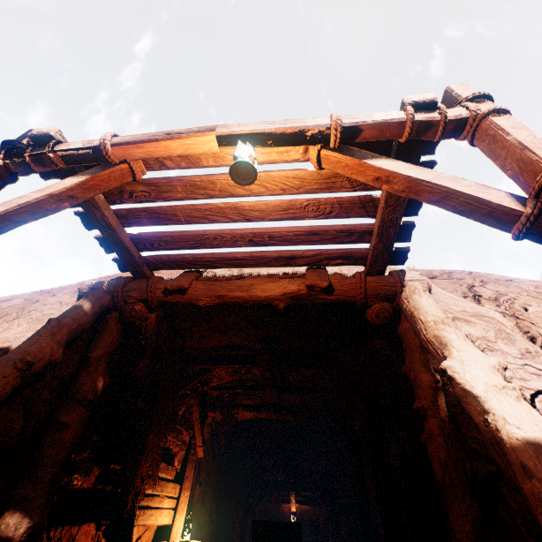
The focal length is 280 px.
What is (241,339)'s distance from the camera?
19.9ft

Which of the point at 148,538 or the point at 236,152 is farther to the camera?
the point at 148,538

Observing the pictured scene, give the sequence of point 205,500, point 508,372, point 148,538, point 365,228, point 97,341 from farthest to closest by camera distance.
1. point 205,500
2. point 148,538
3. point 97,341
4. point 365,228
5. point 508,372

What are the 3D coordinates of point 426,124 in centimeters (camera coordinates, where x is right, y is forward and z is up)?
(136, 247, 128)

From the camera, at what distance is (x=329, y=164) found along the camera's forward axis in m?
2.73

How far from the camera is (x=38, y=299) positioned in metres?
5.94

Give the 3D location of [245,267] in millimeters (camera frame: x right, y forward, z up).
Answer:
(-401, 4519, 64)

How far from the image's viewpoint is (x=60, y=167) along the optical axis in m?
3.00

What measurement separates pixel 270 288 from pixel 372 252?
5.10 feet

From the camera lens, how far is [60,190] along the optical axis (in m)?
2.71

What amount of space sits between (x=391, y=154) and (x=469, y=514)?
3600 millimetres

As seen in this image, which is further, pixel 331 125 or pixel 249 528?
pixel 249 528

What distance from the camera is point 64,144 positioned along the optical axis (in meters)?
2.99

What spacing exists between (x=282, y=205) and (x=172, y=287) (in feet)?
6.81

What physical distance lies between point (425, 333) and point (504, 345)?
0.75 metres

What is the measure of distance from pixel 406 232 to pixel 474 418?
2.32 metres

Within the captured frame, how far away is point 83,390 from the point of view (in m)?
3.85

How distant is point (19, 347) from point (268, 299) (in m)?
3.07

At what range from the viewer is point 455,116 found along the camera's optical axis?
240cm

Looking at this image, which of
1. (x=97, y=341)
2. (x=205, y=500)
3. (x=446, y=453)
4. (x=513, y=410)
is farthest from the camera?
(x=205, y=500)

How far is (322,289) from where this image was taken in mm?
4122

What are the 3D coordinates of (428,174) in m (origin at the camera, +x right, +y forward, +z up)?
(1.26, 2.25, 0.77)

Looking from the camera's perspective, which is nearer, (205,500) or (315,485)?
(205,500)
